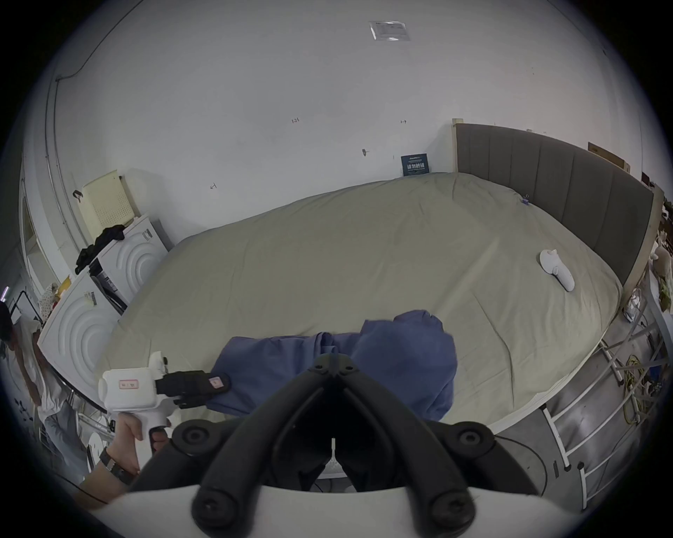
The spot at 234,159 appears at a camera distance of 100 cm.
The spot at 271,310 is at a depth of 45 cm.
Of the spot at 191,243 and the spot at 162,237, the more distant from the viewpoint is the spot at 162,237.
From the lens, the spot at 482,317 is about 30 cm away.
By my estimate, the spot at 340,279 is 48 cm from the camera.
The camera is separated from the spot at 236,202 by 116 cm.
